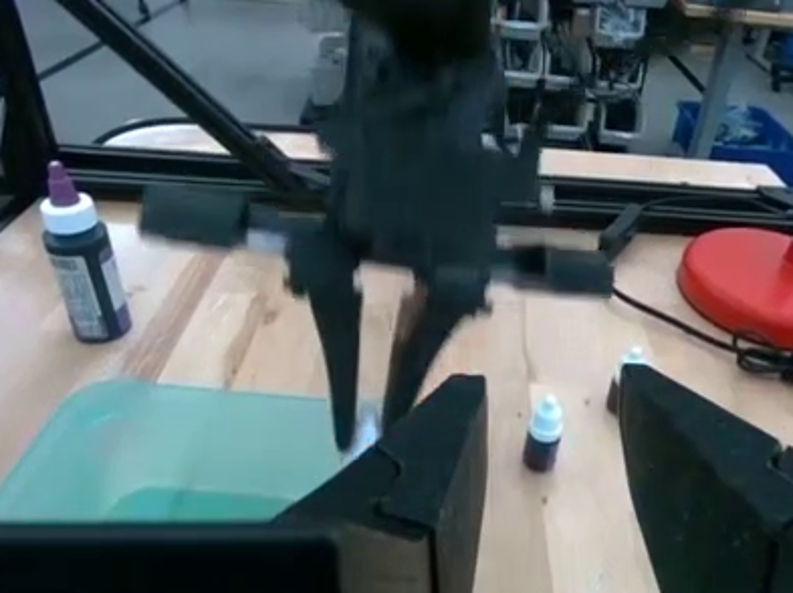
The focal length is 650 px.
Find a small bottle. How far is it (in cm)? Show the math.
Position in the image: (77, 245)
Edges: (50, 162), (109, 340)
Size in pixels = sqrt((109 - 50)**2 + (340 - 162)**2) = 188 px
Real size ~ 11.6 cm
Depth = focal length * real size / size in pixels = 650 * 11.6 / 188 = 40.1 cm
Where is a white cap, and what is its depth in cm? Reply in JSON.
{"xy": [543, 424], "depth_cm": 35.9}
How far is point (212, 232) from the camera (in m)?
0.229
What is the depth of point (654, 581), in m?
0.318
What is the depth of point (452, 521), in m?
0.066
